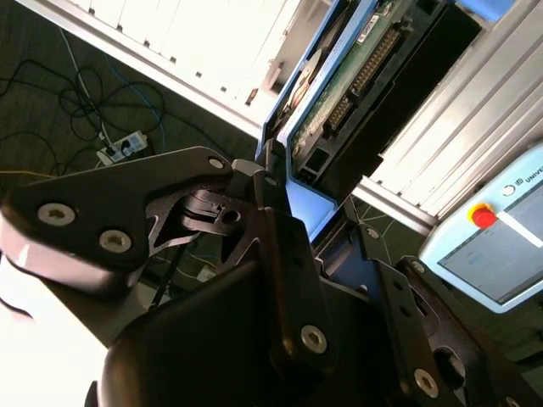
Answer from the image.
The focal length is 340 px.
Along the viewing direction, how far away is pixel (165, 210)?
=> Around 9.6 cm.
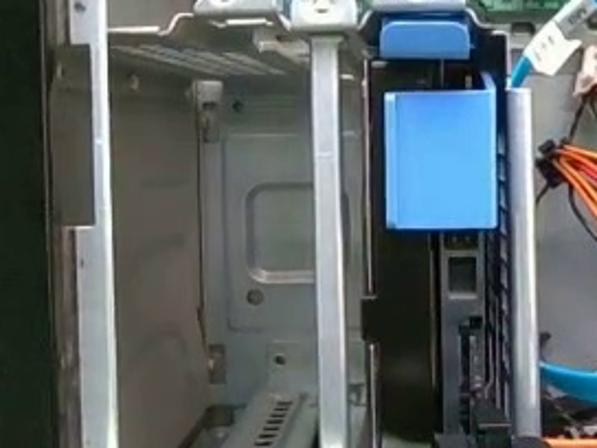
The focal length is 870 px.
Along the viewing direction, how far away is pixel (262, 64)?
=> Around 26.0 cm.
